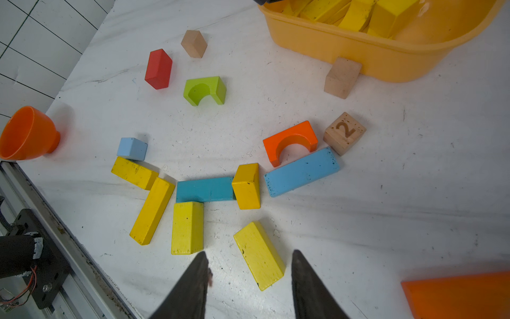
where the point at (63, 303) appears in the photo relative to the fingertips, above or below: Below.
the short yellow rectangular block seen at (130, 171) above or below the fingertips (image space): Above.
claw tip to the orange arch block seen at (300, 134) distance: 0.154 m.
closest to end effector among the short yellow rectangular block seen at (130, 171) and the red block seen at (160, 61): The short yellow rectangular block.
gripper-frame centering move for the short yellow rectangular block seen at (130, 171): Left: 0.201 m / down: 0.064 m.
